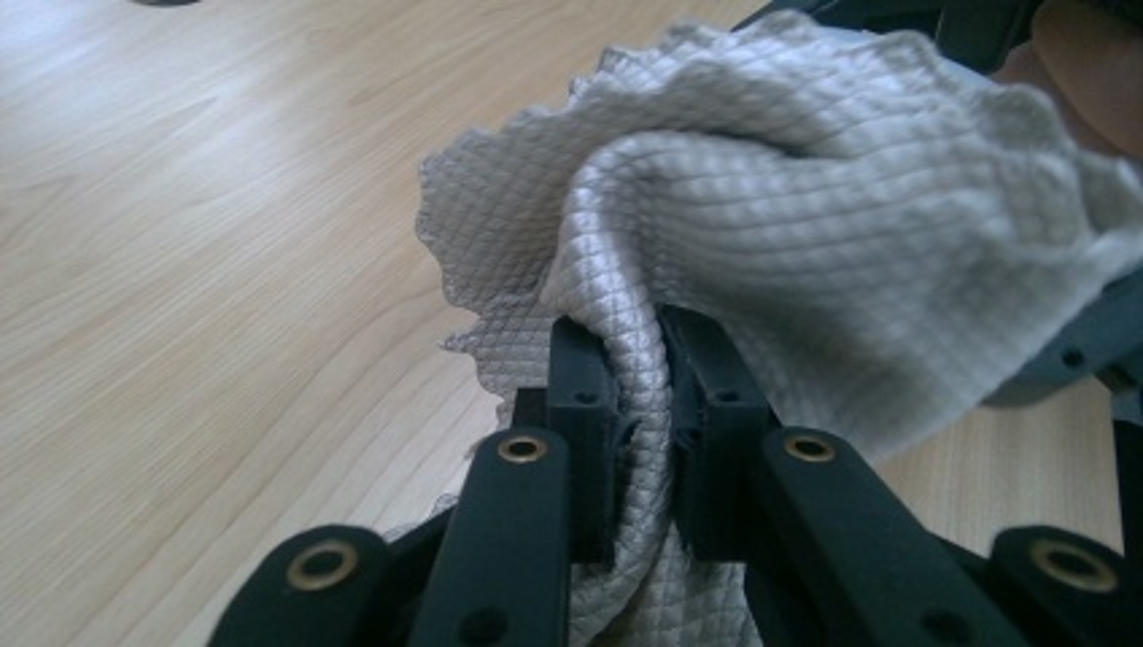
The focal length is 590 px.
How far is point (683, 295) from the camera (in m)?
0.101
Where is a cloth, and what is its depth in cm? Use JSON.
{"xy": [775, 179], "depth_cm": 10.2}
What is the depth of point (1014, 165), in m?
0.077
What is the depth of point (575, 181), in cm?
9.4
